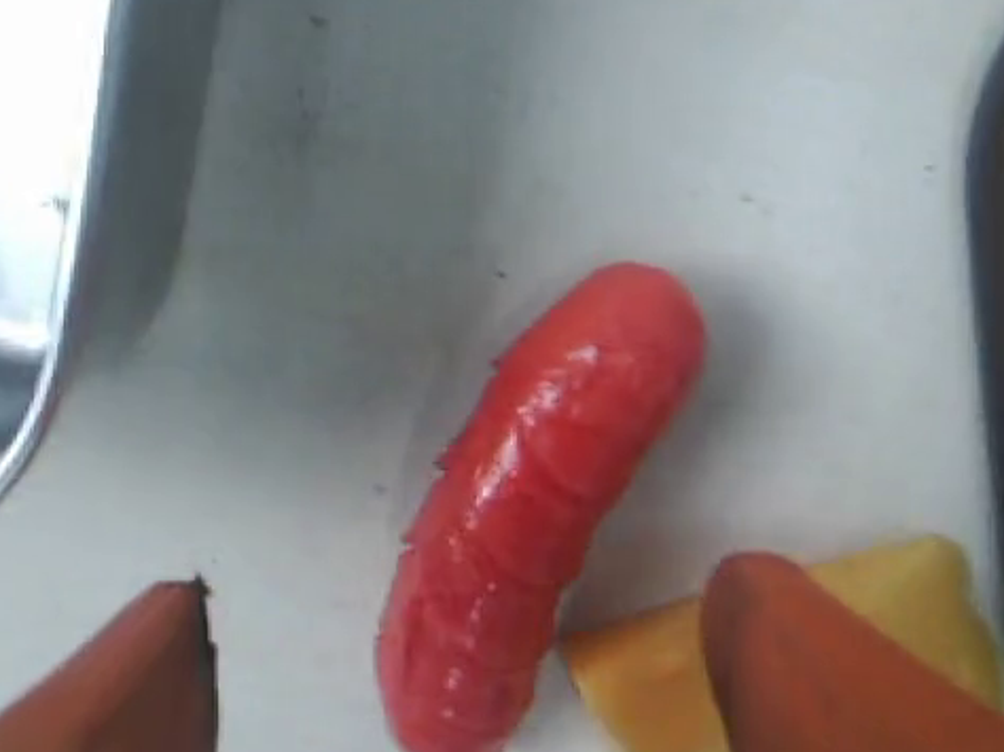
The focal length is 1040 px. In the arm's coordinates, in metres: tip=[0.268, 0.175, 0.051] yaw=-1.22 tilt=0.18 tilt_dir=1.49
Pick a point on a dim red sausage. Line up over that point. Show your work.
Dim red sausage: at (589, 384)
Going straight down, the gripper lands at: (511, 517)
Offset right in the image: about 0.010 m
Offset up in the image: about 0.021 m
Image right, in the arm's axes = (cos(yaw), sin(yaw)) = (cos(-1.22), sin(-1.22)) = (0.344, -0.939)
Image up, in the arm's axes = (-sin(yaw), cos(yaw)) = (0.939, 0.344)
Move = offset right * image right + offset up * image up = 0.010 * (0.344, -0.939) + 0.021 * (0.939, 0.344) = (0.023, -0.002) m
Goal = tip + move = (0.268, 0.175) + (0.023, -0.002) = (0.291, 0.173) m
Distance to move = sqrt(0.023^2 + (-0.002)^2) = 0.023 m
Lined up already (within 0.02 m)? 0.023 >= 0.02, so no
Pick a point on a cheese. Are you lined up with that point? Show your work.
Cheese: at (638, 670)
Going straight down, the gripper lands at: (511, 517)
Offset right in the image: about 0.021 m
Offset up in the image: about -0.028 m
Image right, in the arm's axes = (cos(yaw), sin(yaw)) = (cos(-1.22), sin(-1.22)) = (0.344, -0.939)
Image up, in the arm's axes = (-sin(yaw), cos(yaw)) = (0.939, 0.344)
Move = offset right * image right + offset up * image up = 0.021 * (0.344, -0.939) + (-0.028) * (0.939, 0.344) = (-0.019, -0.029) m
Goal = tip + move = (0.268, 0.175) + (-0.019, -0.029) = (0.249, 0.146) m
Distance to move = sqrt((-0.019)^2 + (-0.029)^2) = 0.035 m
Lined up (within 0.02 m)? 0.035 >= 0.02, so no
